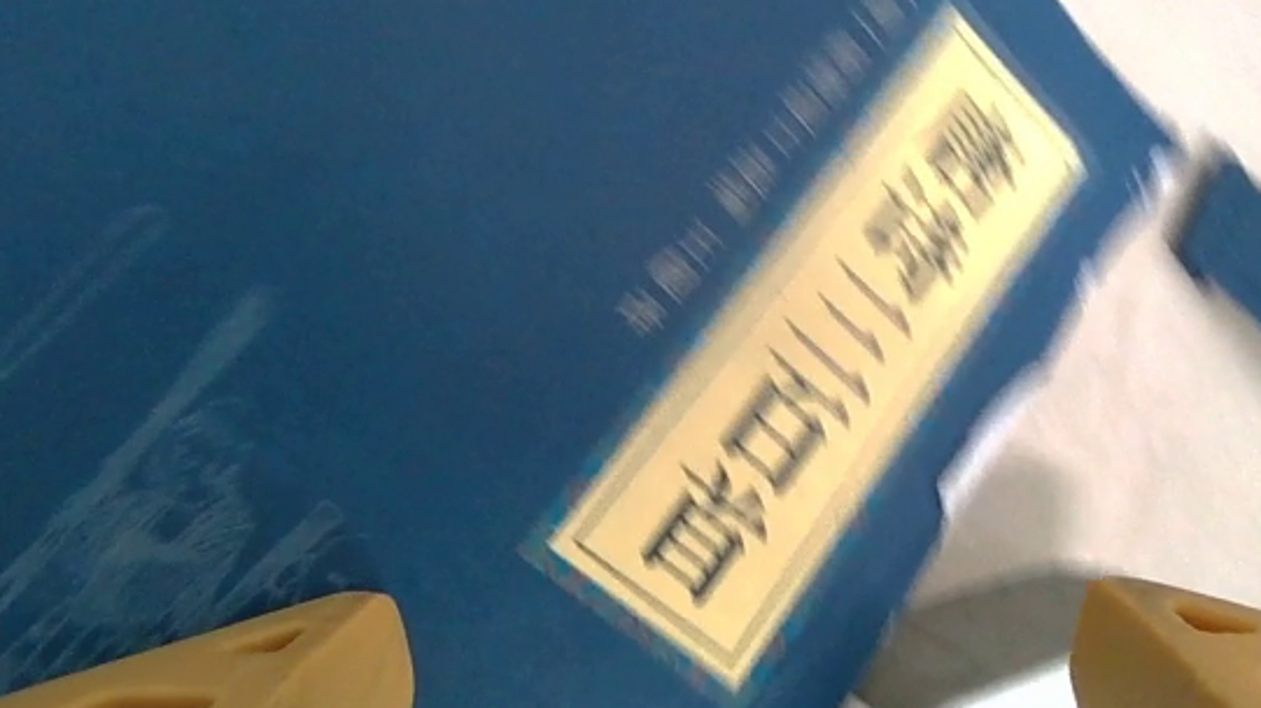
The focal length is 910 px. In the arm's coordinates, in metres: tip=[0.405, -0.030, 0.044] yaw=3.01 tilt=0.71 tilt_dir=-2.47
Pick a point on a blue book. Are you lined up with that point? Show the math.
Blue book: at (497, 210)
Spot straight below the gripper: (662, 588)
Gap right in the picture ≈ -0.020 m
Gap up in the picture ≈ 0.044 m
Picture right, in the arm's axes = (cos(yaw), sin(yaw)) = (cos(3.01), sin(3.01)) = (-0.991, 0.131)
Picture up, in the arm's axes = (-sin(yaw), cos(yaw)) = (-0.131, -0.991)
Move = gap right * picture right + gap up * picture up = -0.020 * (-0.991, 0.131) + 0.044 * (-0.131, -0.991) = (0.014, -0.046) m
New position = tip + move = (0.405, -0.030) + (0.014, -0.046) = (0.419, -0.076) m
Length of the move = sqrt(0.014^2 + (-0.046)^2) = 0.048 m
Lined up (within 0.02 m)? 0.048 >= 0.02, so no
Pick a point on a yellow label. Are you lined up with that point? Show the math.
Yellow label: at (826, 348)
Spot straight below the gripper: (662, 588)
Gap right in the picture ≈ 0.022 m
Gap up in the picture ≈ 0.028 m
Picture right, in the arm's axes = (cos(yaw), sin(yaw)) = (cos(3.01), sin(3.01)) = (-0.991, 0.131)
Picture up, in the arm's axes = (-sin(yaw), cos(yaw)) = (-0.131, -0.991)
Move = gap right * picture right + gap up * picture up = 0.022 * (-0.991, 0.131) + 0.028 * (-0.131, -0.991) = (-0.025, -0.025) m
New position = tip + move = (0.405, -0.030) + (-0.025, -0.025) = (0.380, -0.055) m
Length of the move = sqrt((-0.025)^2 + (-0.025)^2) = 0.035 m
Lined up (within 0.02 m)? 0.035 >= 0.02, so no
